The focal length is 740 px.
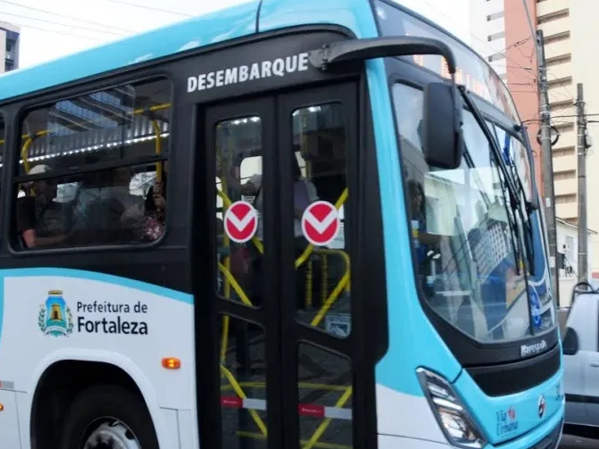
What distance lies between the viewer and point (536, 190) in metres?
5.13

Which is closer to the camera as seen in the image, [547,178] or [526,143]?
[526,143]

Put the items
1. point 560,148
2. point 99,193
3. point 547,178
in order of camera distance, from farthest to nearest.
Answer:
point 560,148 → point 547,178 → point 99,193

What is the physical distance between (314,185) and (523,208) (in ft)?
4.83

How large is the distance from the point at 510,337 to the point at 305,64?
1.95 meters

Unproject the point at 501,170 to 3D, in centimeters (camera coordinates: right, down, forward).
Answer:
(126, -34, 459)

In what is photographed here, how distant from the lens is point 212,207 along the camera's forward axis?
4581mm

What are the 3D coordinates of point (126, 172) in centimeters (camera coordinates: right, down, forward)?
(-116, -35, 502)

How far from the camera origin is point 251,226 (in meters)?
4.40

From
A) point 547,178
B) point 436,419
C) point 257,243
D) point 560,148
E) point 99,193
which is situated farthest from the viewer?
point 560,148

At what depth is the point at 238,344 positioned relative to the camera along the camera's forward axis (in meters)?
4.40

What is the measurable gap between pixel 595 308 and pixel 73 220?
16.3 feet

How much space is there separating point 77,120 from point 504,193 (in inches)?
119

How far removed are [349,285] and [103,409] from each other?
2081mm

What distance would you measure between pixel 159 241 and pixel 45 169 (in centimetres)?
137

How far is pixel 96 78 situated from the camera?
5281 mm

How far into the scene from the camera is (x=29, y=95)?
5.71 m

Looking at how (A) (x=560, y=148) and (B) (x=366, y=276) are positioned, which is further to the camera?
(A) (x=560, y=148)

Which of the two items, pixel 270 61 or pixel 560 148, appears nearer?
pixel 270 61

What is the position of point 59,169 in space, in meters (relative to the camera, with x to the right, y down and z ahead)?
(-1.73, -0.40, 5.43)

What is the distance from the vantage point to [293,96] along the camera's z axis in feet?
14.1

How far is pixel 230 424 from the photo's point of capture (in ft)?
14.5

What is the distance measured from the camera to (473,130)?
4.46m
